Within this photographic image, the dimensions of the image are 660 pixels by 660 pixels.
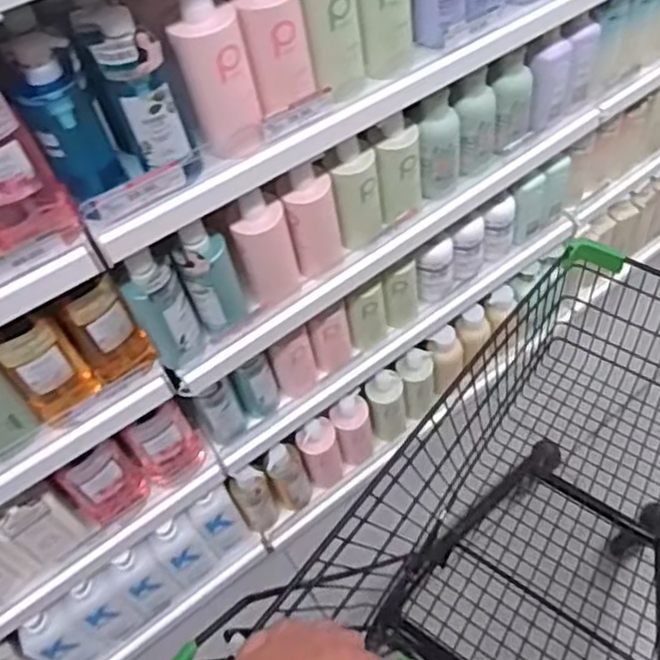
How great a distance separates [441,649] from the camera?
44.46 inches

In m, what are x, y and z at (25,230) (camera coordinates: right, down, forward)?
(-0.329, -0.117, 0.754)

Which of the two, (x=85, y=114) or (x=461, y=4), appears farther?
(x=461, y=4)

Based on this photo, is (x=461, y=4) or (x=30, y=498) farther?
(x=30, y=498)

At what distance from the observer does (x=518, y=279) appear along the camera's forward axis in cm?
147.0

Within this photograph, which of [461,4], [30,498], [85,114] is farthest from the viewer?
[30,498]

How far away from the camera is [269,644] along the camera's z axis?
678 millimetres

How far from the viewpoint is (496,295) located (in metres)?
1.470

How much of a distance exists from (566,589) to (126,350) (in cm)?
74.3

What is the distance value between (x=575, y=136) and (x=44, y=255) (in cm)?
96.9

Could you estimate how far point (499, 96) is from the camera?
1.051 metres

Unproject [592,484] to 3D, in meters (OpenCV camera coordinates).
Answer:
(0.432, 0.232, 1.169)

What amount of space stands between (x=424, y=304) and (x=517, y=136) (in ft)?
1.270

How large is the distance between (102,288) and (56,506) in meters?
0.410

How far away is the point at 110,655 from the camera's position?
4.736 feet

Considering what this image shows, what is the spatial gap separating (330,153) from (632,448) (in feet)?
2.311

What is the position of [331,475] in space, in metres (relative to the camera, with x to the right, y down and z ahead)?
(0.012, 0.275, 1.516)

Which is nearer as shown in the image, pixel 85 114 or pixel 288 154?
pixel 85 114

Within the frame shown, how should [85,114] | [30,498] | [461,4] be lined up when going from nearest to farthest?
1. [85,114]
2. [461,4]
3. [30,498]

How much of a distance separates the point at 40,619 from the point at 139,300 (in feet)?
2.121

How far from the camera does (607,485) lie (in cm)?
116.0

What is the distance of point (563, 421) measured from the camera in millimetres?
1213

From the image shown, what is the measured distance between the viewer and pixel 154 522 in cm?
128.2
